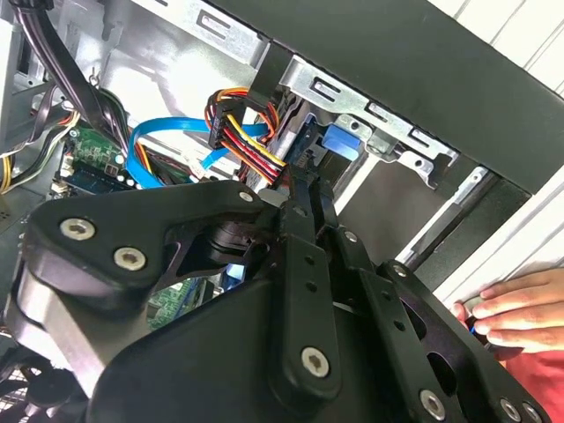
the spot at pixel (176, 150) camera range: 32.5 cm
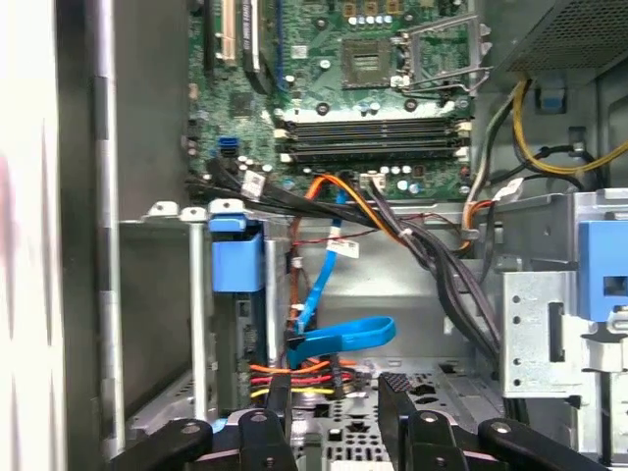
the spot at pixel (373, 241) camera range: 35.4 cm
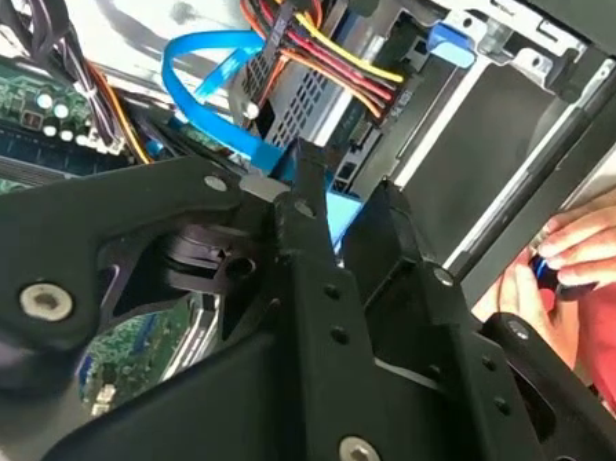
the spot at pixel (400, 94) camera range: 19.3 cm
